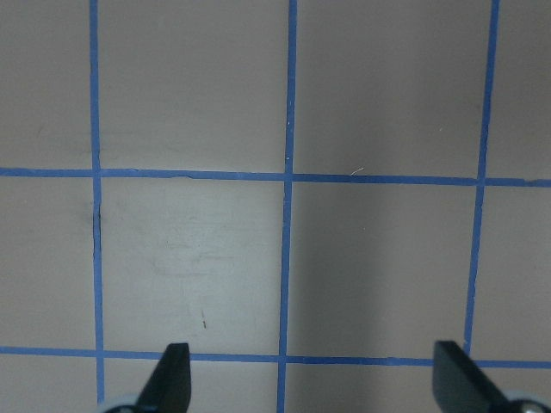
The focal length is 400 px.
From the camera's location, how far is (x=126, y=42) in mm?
485

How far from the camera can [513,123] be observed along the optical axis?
1.613 ft

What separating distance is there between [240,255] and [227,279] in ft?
0.115

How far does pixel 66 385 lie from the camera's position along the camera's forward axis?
531mm

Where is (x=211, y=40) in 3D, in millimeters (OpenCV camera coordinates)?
(-83, -201, 484)

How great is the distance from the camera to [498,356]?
1.714 feet

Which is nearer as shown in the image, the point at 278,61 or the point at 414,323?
the point at 278,61

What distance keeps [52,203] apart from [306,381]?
0.403 m

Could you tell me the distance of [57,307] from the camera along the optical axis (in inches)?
20.48

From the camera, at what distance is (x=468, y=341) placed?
0.520 meters

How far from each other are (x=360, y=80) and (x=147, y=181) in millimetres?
293

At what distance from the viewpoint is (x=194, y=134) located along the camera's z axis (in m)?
0.496

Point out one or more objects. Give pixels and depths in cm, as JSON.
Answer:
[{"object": "table", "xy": [314, 383], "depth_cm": 52.8}]

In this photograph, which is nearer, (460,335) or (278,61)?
(278,61)

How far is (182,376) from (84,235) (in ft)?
1.424

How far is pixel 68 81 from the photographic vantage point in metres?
0.491

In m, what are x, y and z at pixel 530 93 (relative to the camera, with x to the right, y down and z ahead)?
(0.309, -0.138, 0.487)
